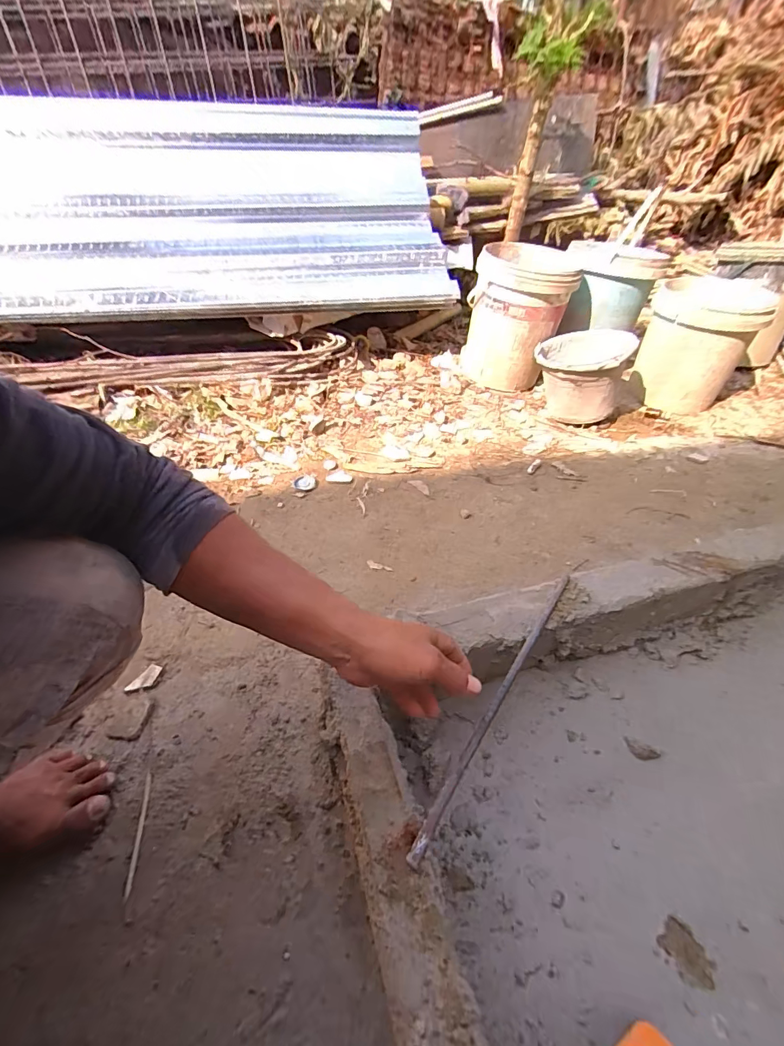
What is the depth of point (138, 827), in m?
0.496
